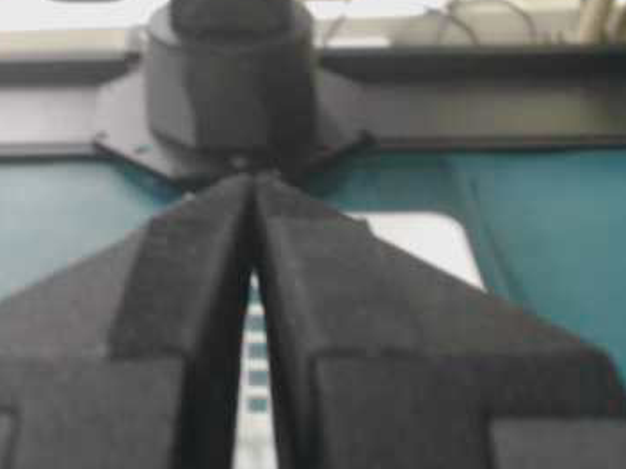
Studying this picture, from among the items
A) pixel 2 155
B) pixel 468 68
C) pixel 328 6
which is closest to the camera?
pixel 2 155

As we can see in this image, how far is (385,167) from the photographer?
0.82 m

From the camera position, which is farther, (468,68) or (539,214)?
(468,68)

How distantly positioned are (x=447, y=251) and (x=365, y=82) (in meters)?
0.43

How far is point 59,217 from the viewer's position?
752 mm

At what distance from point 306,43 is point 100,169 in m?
0.17

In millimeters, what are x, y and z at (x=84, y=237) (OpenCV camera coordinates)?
(-146, 2, 731)

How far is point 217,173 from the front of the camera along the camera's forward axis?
0.77m

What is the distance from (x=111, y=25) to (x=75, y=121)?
33.5cm

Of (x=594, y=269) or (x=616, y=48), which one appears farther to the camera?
(x=616, y=48)

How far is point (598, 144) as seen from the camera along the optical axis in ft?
2.78

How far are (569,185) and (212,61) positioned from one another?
0.26 meters

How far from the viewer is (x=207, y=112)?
0.79 m

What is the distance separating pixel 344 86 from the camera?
0.89 meters

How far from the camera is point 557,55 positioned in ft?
3.16

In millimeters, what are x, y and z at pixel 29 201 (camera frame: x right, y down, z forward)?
(-191, -22, 767)

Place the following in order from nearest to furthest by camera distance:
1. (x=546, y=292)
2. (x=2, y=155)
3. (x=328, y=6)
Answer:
(x=546, y=292) → (x=2, y=155) → (x=328, y=6)

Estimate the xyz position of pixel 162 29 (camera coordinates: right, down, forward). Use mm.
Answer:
(-105, -144, 801)

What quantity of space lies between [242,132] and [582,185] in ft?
0.77

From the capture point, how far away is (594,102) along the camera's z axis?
914mm

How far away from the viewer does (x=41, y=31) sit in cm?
118.2

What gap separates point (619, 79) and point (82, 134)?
1.424 ft

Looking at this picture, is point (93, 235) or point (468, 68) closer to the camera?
point (93, 235)
